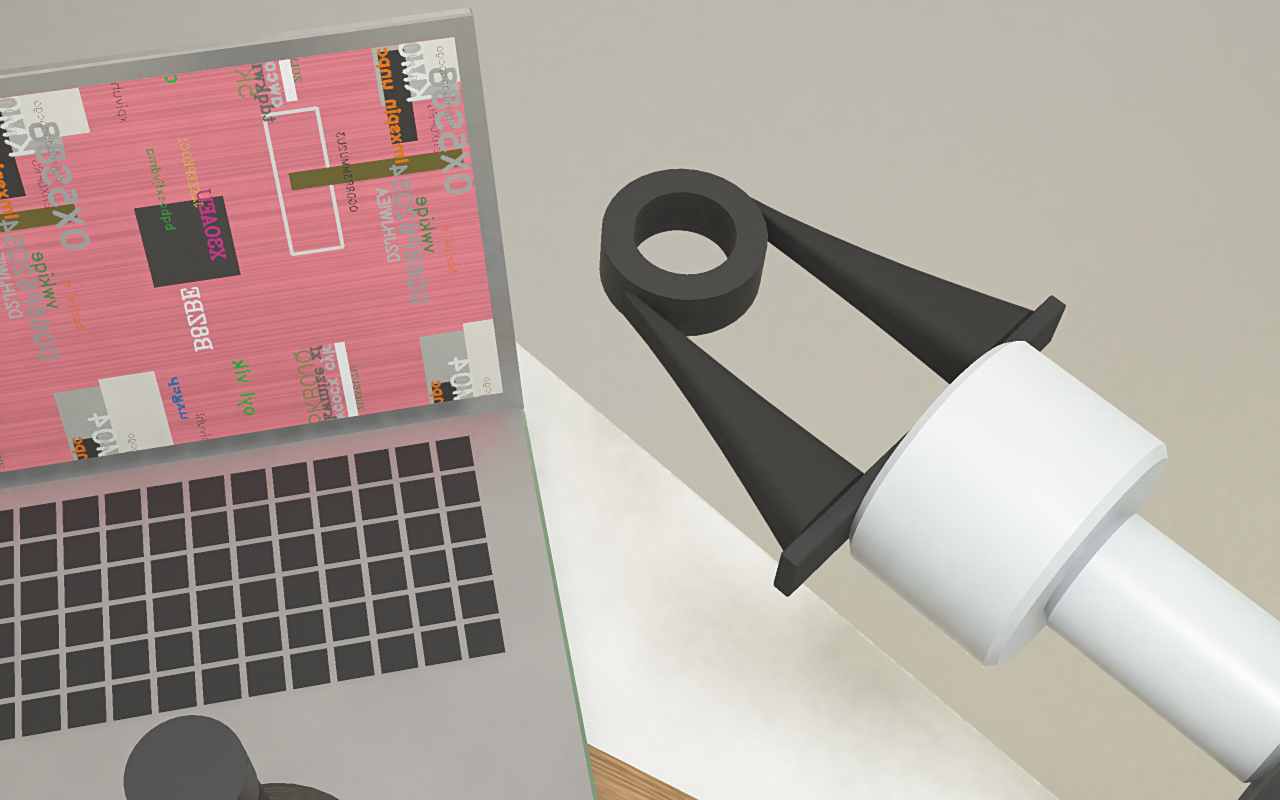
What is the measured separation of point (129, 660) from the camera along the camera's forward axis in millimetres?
752

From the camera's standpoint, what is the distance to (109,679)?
2.454 feet

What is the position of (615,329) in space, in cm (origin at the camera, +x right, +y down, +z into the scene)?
(-2.5, -7.3, 179.5)

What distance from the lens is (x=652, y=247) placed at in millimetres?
1851

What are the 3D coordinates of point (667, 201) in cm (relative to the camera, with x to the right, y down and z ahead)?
(0.9, -6.2, 54.3)

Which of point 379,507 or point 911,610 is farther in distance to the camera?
point 911,610

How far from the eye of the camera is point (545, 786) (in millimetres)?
725

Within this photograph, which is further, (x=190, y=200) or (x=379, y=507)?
(x=379, y=507)

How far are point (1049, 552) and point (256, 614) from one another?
1.378 feet

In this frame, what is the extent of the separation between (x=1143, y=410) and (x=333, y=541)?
1164 millimetres

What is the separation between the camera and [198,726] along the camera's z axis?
434 millimetres

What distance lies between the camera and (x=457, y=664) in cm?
75.4

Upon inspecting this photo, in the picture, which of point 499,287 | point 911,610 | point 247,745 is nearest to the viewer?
point 247,745

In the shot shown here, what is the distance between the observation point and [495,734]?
73.7 cm

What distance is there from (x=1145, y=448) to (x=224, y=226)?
0.43m

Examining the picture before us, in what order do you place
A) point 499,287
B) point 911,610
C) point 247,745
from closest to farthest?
point 247,745, point 499,287, point 911,610

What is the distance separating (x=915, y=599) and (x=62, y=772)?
0.41m

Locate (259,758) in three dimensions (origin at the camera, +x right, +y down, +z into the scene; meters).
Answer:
(-0.160, 0.151, 0.730)

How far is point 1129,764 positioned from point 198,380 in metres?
1.05

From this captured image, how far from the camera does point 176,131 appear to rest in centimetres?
72.0

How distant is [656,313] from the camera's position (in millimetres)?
519

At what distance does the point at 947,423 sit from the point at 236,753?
0.665 ft

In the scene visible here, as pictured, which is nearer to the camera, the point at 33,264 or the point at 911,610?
the point at 33,264
